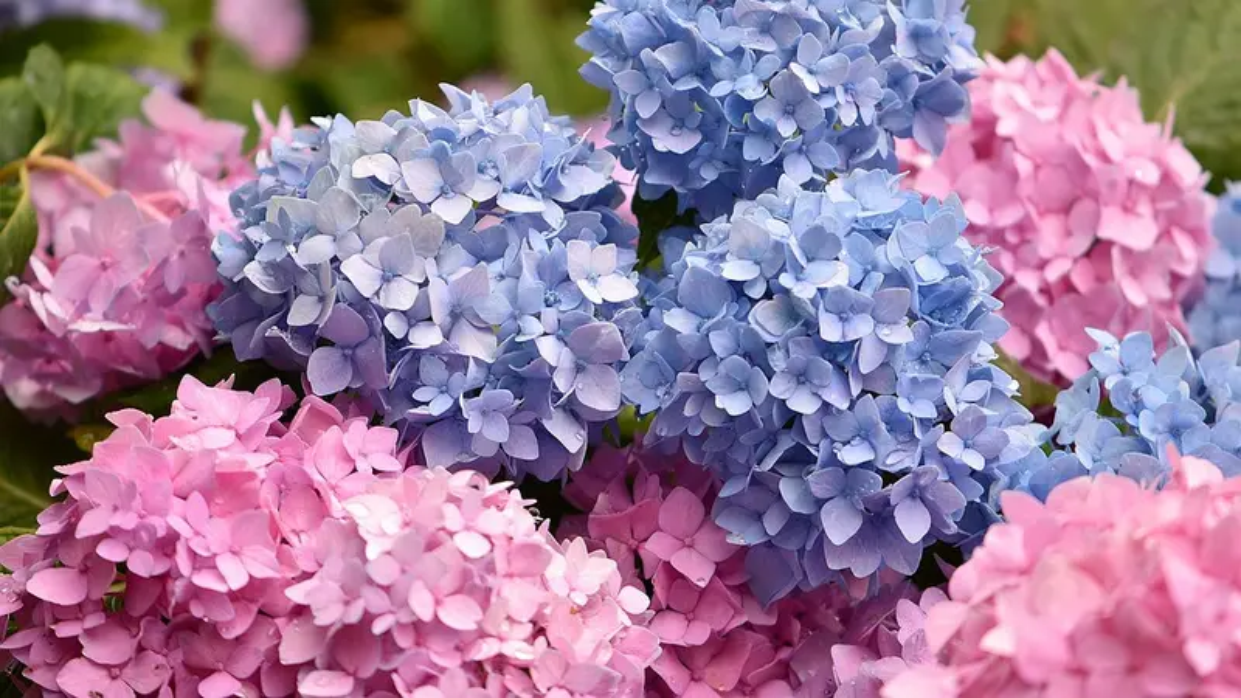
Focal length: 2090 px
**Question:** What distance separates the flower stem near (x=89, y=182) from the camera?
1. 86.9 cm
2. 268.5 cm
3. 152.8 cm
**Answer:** 1

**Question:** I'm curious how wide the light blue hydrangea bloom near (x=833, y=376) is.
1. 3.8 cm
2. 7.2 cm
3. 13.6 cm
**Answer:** 3

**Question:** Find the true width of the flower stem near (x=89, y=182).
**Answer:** 0.6 cm.

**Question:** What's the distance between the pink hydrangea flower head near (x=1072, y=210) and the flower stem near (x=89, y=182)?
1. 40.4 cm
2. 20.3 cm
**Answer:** 1

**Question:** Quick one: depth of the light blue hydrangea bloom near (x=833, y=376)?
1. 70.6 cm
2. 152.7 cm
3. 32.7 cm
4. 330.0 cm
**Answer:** 1

